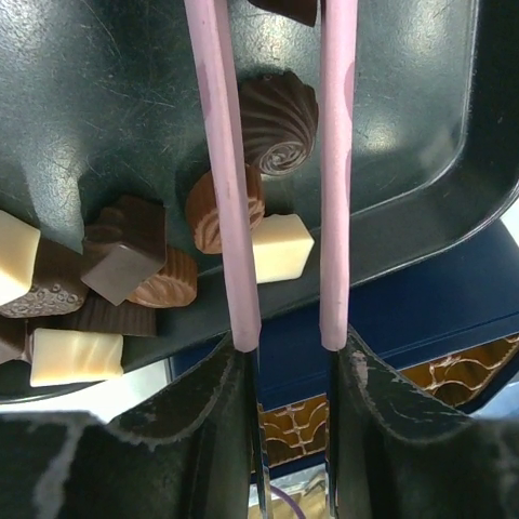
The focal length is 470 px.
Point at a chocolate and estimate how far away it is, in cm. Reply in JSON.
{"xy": [124, 238], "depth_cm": 13.9}
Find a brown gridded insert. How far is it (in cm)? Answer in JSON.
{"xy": [478, 362], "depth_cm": 28.2}
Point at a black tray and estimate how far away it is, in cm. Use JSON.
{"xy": [35, 92], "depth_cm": 11.6}
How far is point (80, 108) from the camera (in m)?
0.123
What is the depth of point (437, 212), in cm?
19.4
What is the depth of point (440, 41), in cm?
13.7
